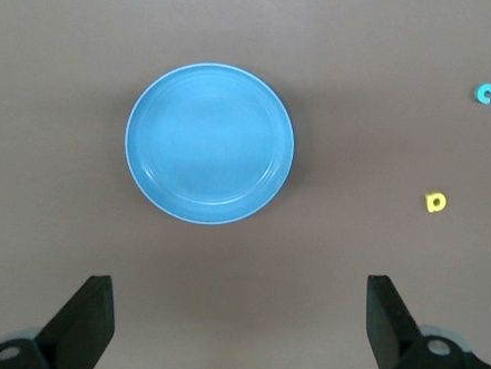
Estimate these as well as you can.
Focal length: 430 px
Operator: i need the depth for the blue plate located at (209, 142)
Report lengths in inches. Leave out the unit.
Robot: 20.8
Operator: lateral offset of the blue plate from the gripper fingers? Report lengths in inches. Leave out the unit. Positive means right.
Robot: -2.4
